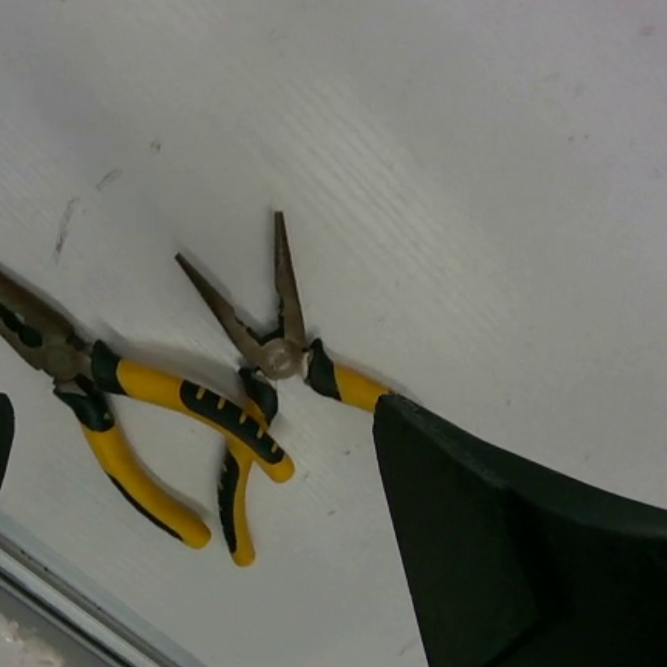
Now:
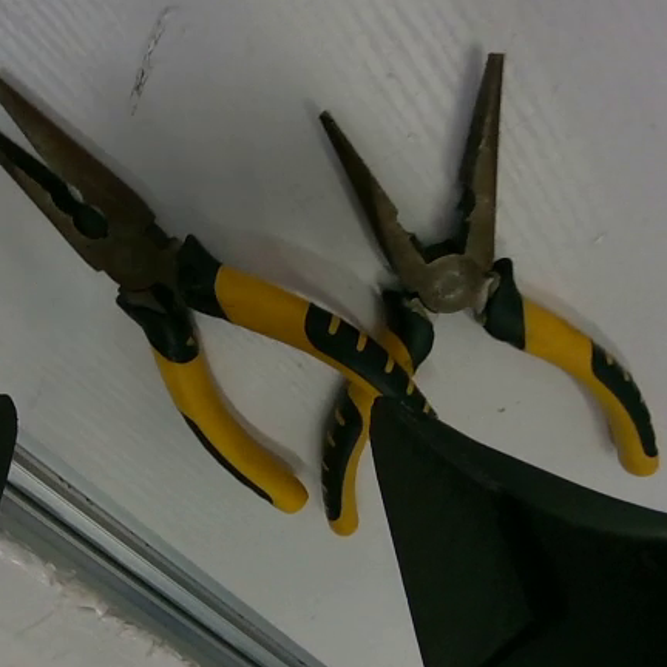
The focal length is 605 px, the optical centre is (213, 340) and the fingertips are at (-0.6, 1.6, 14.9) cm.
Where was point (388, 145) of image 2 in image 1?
[223, 273]
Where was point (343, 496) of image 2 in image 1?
[236, 530]
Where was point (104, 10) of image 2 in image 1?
[33, 203]
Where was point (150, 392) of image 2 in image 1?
[82, 460]
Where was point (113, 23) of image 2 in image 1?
[39, 211]
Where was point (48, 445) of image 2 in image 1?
[9, 512]
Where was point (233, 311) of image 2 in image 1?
[130, 388]
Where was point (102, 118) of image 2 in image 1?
[36, 268]
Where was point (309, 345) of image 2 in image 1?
[184, 407]
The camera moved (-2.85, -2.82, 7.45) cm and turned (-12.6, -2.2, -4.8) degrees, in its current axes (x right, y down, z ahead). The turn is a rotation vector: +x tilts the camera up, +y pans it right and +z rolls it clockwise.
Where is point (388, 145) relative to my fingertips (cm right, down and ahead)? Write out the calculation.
Match in image 1: (223, 273)
Lens distortion: small
With the camera's turn undone = (223, 273) rotated by (12.6, 2.2, 4.8) degrees = (259, 135)
Shift in x = 259 - 388 = -129 px
Pixels from centre = 259 - 213 = 46 px
Depth = (focal length * move right - pixels from centre * move ahead) / shift = (605 * (-2.85) - 46 * 7.45) / (-129) = (-1724.25 - 342.7) / (-129) = -2066.95 / (-129) = 16.0 cm
Right of the camera = (x - centre x) * depth / focal length = (388 - 213) * 16.0 / 605 = 4.6 cm
Down from the camera = (y - centre y) * depth / focal length = (145 - 340) * 16.0 / 605 = -5.2 cm
From the fingertips = (right, down, depth) - fingertips = (4.6, -5.2, 16.0) - (-0.6, 1.6, 14.9) = (5.2, -6.8, 1.1) cm
Would closing now pinch that exact spot? no
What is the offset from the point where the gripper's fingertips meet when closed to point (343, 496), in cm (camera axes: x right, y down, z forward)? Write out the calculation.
Match in image 1: (236, 530)
Lens distortion: small
With the camera's turn undone = (236, 530) rotated by (12.6, 2.2, 4.8) degrees = (248, 394)
Shift in y = 394 - 496 = -102 px
Pixels from centre = 394 - 340 = 54 px
Depth = (focal length * move down - pixels from centre * move ahead) / shift = (605 * (-2.82) - 54 * 7.45) / (-102) = (-1706.1 - 402.3) / (-102) = -2108.4 / (-102) = 20.7 cm
Right of the camera = (x - centre x) * depth / focal length = (343 - 213) * 20.7 / 605 = 4.4 cm
Down from the camera = (y - centre y) * depth / focal length = (496 - 340) * 20.7 / 605 = 5.3 cm
From the fingertips = (right, down, depth) - fingertips = (4.4, 5.3, 20.7) - (-0.6, 1.6, 14.9) = (5.0, 3.7, 5.8) cm
Would closing now pinch that exact spot? no
